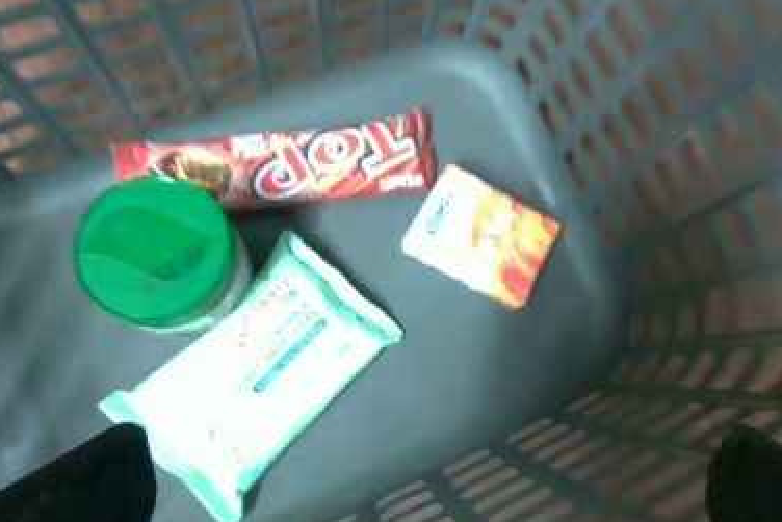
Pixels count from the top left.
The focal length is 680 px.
From the viewpoint of someone looking out from the camera, is the red-brown packet near column 271, row 169 on their right or left?

left

If the red-brown packet near column 271, row 169 slid sideways at a constant speed, which way, right or left, would get it out of the photo sooner?

left

